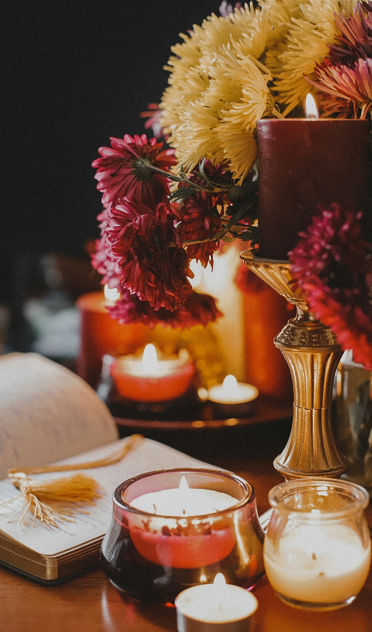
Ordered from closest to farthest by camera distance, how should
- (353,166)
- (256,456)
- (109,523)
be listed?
(353,166)
(109,523)
(256,456)

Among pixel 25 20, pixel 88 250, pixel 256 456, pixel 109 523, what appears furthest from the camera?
pixel 25 20

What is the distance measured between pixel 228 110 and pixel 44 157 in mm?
1579

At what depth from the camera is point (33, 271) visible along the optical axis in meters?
2.11

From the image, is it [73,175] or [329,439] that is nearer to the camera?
[329,439]

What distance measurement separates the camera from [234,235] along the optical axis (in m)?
0.51

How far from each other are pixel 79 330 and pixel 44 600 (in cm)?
50

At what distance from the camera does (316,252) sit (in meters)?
0.39

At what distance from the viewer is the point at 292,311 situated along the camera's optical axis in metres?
0.78

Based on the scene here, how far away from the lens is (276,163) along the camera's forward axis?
1.48ft

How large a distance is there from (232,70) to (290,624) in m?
0.37

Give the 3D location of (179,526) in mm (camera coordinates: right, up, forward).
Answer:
(-4, -136, 431)

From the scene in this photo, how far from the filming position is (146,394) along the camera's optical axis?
0.76m

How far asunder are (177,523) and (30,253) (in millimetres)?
1872

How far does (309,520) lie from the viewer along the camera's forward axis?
0.41m

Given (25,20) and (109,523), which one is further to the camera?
(25,20)

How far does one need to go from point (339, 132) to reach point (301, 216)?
59mm

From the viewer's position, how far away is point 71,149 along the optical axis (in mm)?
1901

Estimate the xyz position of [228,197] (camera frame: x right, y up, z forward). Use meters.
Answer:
(0.03, 0.09, 0.50)

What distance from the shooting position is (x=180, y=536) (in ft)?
1.41

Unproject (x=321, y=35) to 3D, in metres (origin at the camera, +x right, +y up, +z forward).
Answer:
(0.10, 0.20, 0.47)

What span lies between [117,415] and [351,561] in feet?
1.37

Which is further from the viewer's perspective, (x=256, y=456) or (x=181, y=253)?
(x=256, y=456)
